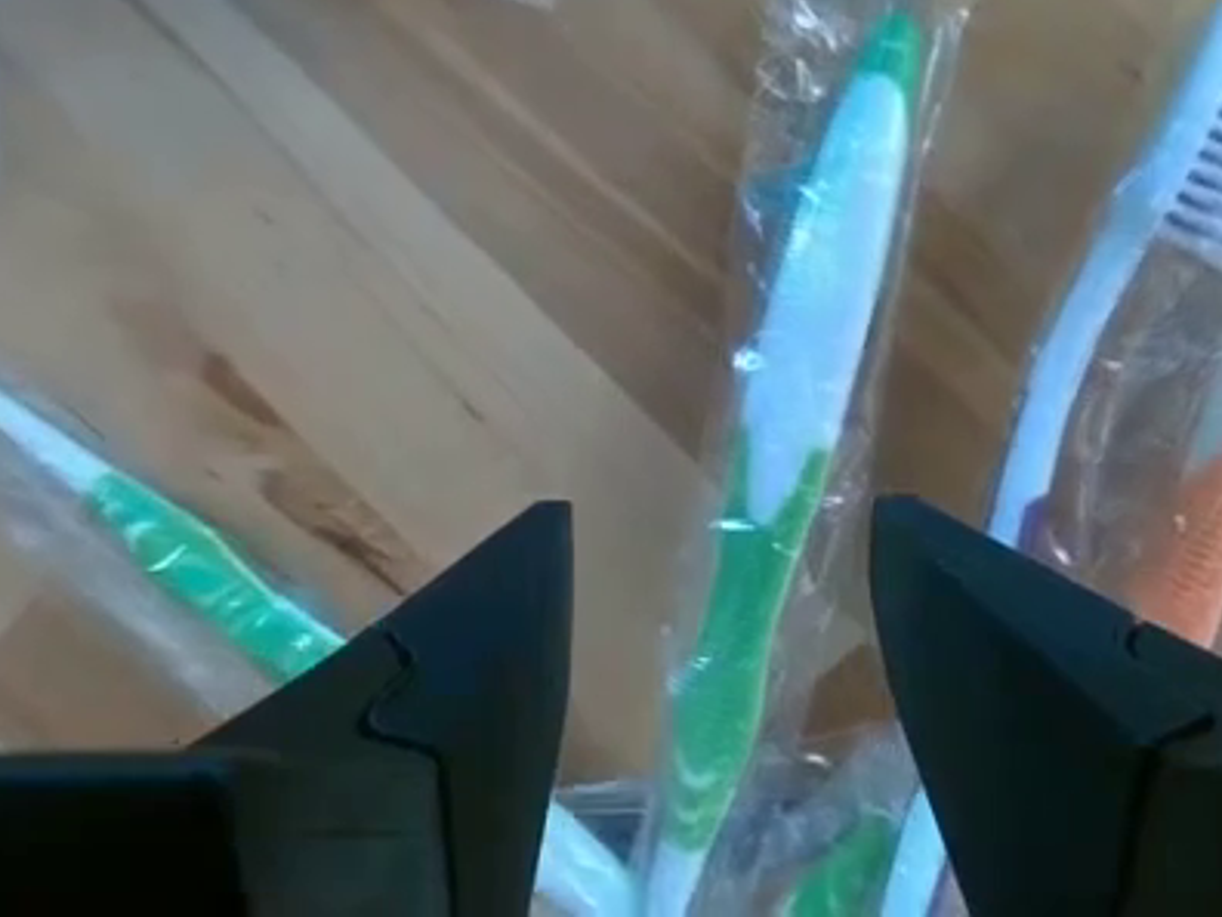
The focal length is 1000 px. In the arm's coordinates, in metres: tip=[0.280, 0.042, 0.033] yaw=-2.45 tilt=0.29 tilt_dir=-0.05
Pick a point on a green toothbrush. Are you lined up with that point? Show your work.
Green toothbrush: pixel (803, 393)
Spot straight below the gripper: (759, 480)
Gap right in the picture: about 0.005 m
Gap up in the picture: about 0.011 m
Picture right, in the arm's axes = (cos(yaw), sin(yaw)) = (cos(-2.45), sin(-2.45)) = (-0.770, -0.638)
Picture up, in the arm's axes = (-sin(yaw), cos(yaw)) = (0.638, -0.770)
Move = gap right * picture right + gap up * picture up = 0.005 * (-0.770, -0.638) + 0.011 * (0.638, -0.770) = (0.003, -0.012) m
New position = tip + move = (0.280, 0.042) + (0.003, -0.012) = (0.283, 0.030) m
Distance to move = sqrt(0.003^2 + (-0.012)^2) = 0.012 m
Lined up (within 0.02 m)? 0.012 < 0.02, so yes
